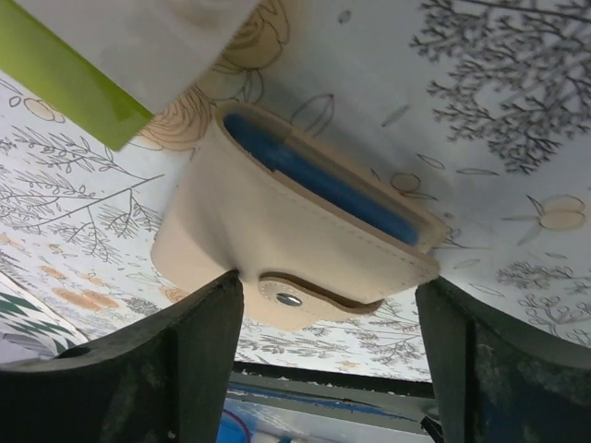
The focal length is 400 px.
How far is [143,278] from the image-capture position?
25.0 cm

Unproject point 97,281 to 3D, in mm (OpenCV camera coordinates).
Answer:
(-134, 41, 284)

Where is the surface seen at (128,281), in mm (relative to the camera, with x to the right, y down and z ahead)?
(-106, 39, 266)

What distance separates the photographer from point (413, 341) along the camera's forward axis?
0.666 ft

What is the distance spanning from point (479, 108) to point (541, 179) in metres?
0.027

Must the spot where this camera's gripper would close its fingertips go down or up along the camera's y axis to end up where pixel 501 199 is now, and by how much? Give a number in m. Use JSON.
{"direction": "up", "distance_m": 0.026}

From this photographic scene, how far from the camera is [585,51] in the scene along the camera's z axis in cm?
6.9

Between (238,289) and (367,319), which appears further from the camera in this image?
(367,319)

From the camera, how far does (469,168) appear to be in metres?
0.100

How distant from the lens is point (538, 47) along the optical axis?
7.1 cm

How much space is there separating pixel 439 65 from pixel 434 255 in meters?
0.073

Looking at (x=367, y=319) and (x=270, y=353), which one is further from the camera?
(x=270, y=353)

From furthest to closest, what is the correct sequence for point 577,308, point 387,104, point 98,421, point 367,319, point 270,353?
1. point 270,353
2. point 367,319
3. point 577,308
4. point 387,104
5. point 98,421

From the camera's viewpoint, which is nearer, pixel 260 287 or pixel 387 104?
pixel 387 104

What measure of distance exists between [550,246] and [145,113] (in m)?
0.114

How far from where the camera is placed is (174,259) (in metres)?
0.165

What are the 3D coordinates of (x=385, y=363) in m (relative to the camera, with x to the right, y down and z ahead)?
(0.057, 0.089, 0.246)

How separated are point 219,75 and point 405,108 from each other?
4.7 cm

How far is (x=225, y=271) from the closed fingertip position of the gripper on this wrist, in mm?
39

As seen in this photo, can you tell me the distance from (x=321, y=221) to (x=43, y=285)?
32.1 centimetres

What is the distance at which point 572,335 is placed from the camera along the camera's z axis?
0.492ft

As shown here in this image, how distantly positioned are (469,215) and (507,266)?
0.029 m

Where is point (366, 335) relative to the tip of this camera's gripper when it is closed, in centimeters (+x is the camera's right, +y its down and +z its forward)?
(2.6, 4.3, 6.8)

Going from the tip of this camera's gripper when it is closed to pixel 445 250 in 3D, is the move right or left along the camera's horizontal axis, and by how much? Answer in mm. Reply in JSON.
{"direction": "right", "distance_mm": 38}

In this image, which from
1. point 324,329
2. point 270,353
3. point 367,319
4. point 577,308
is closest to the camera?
point 577,308

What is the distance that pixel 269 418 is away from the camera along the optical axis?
0.613 m

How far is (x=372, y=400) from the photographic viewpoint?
0.331 metres
